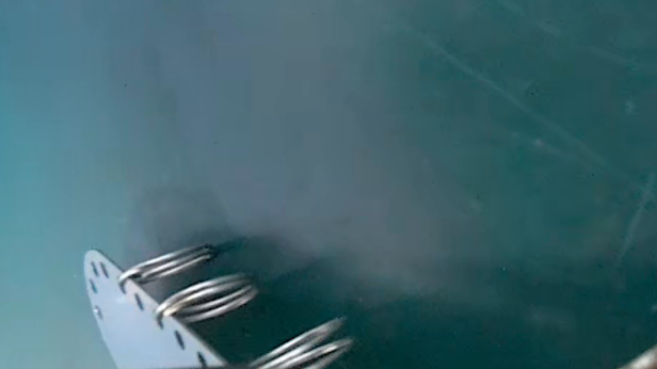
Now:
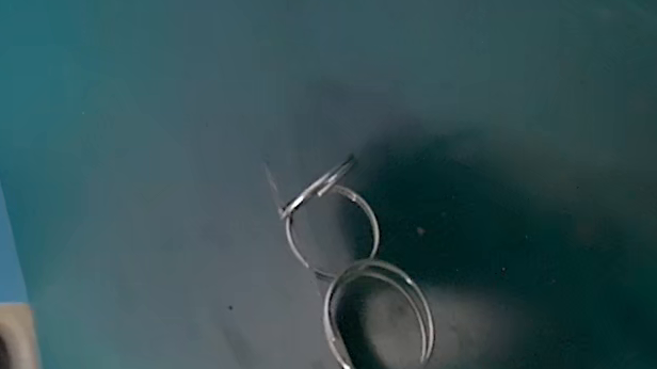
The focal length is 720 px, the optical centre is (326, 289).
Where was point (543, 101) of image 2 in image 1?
[461, 241]
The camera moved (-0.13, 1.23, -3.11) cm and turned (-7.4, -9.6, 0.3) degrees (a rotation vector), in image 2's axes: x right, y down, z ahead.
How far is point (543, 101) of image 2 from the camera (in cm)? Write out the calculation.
Match in image 1: (461, 241)
Lens distortion: small, but non-square pixels can throw off triangulation
Depth by eye ≈ 14.4 cm
